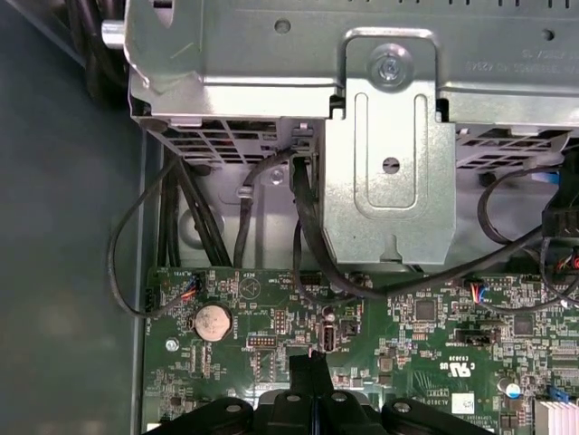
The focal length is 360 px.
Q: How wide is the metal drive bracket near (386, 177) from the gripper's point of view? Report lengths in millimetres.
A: Approx. 47 mm.
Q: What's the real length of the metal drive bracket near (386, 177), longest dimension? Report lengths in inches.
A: Approx. 3.4 in.
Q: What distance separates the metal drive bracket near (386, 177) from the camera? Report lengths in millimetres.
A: Approx. 130 mm.
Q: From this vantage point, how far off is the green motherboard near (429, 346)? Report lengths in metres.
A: Approx. 0.207 m.
